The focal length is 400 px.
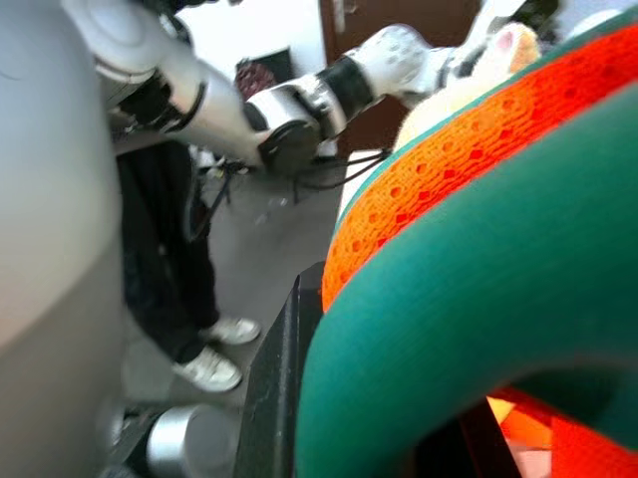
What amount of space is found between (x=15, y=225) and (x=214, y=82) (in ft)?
0.678

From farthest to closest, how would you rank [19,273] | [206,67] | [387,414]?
[206,67] → [19,273] → [387,414]

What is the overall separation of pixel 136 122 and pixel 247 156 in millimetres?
97

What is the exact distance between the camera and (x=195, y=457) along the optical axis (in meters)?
0.346

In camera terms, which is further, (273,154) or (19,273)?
(273,154)

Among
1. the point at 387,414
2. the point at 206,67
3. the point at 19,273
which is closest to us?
the point at 387,414

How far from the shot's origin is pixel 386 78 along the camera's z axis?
38.6cm

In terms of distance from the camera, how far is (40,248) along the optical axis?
15.9 cm

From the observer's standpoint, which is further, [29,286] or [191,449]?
[191,449]

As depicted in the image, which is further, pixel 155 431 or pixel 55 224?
pixel 155 431

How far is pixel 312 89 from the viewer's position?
1.223ft

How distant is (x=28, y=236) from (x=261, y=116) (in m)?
0.235

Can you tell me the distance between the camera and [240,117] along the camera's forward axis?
335mm

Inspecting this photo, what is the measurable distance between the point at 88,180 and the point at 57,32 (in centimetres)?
6.9

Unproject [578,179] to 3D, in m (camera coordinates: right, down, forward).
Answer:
(0.029, -0.007, 0.043)

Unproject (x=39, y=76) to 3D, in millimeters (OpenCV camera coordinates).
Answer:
(-118, -70, 166)

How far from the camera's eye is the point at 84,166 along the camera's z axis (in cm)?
18.3

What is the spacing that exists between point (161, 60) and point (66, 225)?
0.155 metres

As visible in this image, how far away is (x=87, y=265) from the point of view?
18.1cm

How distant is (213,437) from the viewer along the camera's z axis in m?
0.372

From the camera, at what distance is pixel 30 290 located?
0.155m

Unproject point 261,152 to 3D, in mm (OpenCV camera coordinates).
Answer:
(-47, -77, 354)

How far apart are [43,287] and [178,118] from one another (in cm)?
17.8
